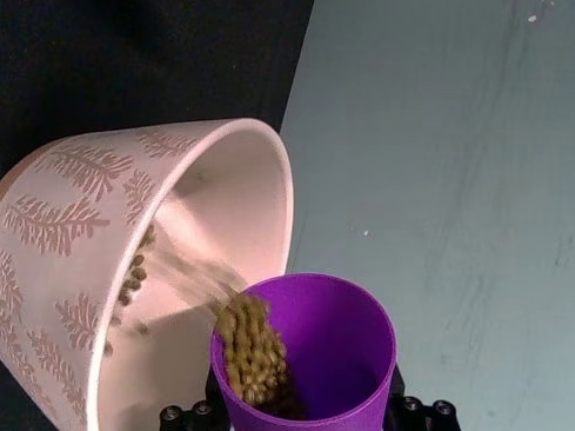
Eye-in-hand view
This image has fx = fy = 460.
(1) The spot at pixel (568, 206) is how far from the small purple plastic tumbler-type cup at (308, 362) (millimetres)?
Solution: roughly 536 mm
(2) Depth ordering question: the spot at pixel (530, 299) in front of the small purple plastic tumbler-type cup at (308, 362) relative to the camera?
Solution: no
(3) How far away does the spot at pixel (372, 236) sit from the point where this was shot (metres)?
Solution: roughly 0.647 m
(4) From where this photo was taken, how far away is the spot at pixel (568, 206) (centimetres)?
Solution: roughly 57.6 cm
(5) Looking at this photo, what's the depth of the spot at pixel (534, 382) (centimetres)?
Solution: roughly 57.8 cm
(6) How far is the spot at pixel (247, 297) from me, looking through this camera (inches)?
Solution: roughly 6.0 in
